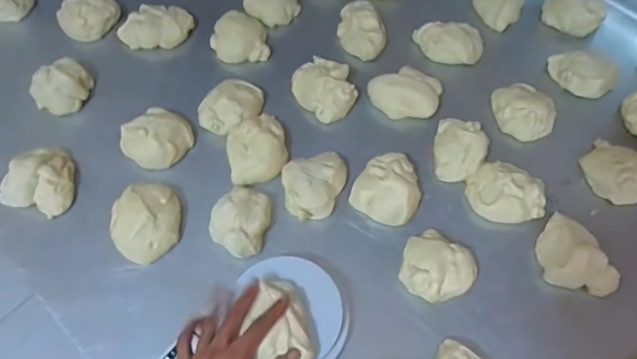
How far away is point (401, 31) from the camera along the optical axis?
903 millimetres

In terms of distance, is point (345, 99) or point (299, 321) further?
point (345, 99)

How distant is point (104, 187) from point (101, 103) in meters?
0.17

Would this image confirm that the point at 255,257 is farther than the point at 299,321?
Yes

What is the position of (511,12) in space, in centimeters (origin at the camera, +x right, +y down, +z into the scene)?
(34.4, -29.7, 86.8)

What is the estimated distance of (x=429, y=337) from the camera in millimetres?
598

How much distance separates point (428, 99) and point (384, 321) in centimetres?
35.3

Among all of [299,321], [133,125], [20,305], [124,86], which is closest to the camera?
[299,321]

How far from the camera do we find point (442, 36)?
821mm

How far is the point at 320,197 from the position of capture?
66.6 centimetres

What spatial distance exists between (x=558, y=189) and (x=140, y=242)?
1.965 ft

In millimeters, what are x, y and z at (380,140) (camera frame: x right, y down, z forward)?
(97, -61, 760)

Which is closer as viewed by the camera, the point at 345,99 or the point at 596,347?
the point at 596,347

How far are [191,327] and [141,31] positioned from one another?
546 mm

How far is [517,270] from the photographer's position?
0.65 meters

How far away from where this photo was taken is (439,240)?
630 millimetres

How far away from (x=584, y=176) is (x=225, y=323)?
0.56 metres

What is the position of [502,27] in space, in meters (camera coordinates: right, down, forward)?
(0.330, -0.273, 0.876)

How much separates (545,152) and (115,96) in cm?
69.7

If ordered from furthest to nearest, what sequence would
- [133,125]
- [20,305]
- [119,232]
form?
[20,305] → [133,125] → [119,232]

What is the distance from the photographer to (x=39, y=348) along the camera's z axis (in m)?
1.52

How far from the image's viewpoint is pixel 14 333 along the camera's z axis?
1.57 metres

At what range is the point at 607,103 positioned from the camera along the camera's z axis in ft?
2.66
